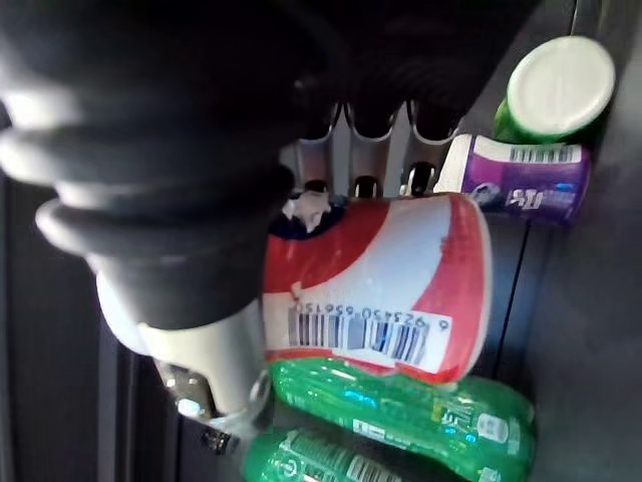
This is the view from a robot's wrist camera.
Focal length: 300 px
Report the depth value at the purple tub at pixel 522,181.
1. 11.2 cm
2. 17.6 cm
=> 2.
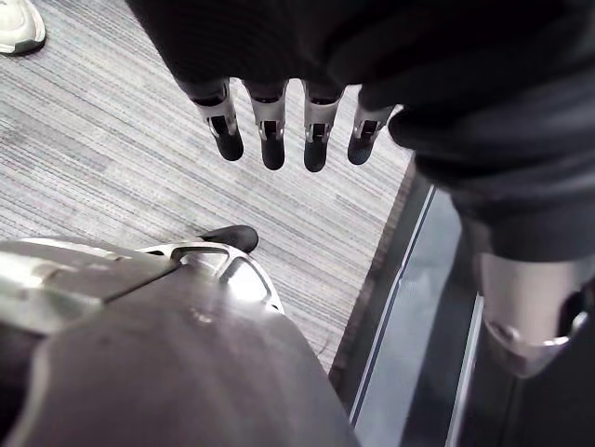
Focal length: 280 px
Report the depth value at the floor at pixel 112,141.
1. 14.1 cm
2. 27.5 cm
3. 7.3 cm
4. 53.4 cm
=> 4.
